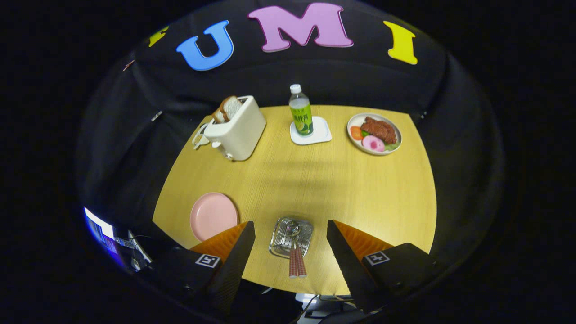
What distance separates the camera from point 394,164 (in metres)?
0.37

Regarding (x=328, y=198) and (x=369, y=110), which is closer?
(x=328, y=198)

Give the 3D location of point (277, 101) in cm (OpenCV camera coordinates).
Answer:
(-6.9, -39.2, 68.0)

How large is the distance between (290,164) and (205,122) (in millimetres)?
728

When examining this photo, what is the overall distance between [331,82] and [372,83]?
0.607 feet

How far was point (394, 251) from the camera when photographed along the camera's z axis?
62 millimetres

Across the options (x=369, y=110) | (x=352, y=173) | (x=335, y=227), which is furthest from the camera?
(x=369, y=110)

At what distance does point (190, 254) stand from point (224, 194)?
434 millimetres

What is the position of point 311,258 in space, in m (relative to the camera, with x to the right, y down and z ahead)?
(0.049, 0.256, 0.299)

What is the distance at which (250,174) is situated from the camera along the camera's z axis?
1.584ft

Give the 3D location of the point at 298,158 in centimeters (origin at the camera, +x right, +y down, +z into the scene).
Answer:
(2.3, -3.5, 47.4)

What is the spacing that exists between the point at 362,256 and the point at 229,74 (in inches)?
32.00

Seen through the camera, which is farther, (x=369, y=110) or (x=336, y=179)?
(x=369, y=110)

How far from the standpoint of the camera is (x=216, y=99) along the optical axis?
0.69 meters

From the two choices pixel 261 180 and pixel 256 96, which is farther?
pixel 256 96

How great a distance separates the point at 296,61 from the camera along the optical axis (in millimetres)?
443

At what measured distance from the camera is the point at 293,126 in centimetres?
54.9

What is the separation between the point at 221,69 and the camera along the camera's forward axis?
0.48 metres

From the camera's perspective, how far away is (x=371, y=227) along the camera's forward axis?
304 millimetres

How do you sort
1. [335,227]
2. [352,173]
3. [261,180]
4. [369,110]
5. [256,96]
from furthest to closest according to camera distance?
[256,96]
[369,110]
[261,180]
[352,173]
[335,227]

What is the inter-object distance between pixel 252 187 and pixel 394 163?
1.500ft

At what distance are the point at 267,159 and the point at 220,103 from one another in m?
0.58

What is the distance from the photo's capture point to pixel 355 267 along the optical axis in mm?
69
